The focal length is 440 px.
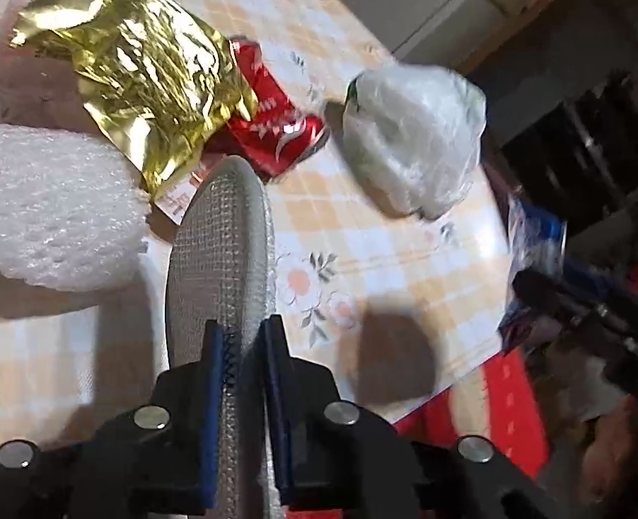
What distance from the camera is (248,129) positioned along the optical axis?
0.840 feet

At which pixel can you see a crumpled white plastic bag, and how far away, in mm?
(418, 134), 353 mm

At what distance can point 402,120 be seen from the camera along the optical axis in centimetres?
35.2

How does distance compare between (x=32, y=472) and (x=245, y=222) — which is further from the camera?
(x=245, y=222)

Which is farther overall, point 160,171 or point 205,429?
point 160,171

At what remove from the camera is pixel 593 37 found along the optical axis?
2.804m

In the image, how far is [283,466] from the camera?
7.4cm

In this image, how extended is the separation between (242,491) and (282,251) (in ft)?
0.642

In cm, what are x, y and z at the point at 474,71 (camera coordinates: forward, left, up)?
(193.1, -80.9, 89.7)

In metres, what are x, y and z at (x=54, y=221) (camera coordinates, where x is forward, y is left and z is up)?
(0.144, 0.100, 0.014)

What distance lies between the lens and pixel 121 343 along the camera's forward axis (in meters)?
0.190

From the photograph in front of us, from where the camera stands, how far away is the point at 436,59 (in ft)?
5.764

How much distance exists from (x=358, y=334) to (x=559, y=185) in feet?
11.046

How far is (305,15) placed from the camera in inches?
18.86

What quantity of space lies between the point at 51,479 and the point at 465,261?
1.416 ft

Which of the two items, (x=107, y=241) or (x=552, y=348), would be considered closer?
(x=107, y=241)

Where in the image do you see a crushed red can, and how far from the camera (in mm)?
[276, 120], 266 mm

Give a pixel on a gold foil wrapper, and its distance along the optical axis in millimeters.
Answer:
(135, 70), 178 millimeters

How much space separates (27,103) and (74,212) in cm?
6.9

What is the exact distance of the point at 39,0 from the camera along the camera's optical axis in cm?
15.0
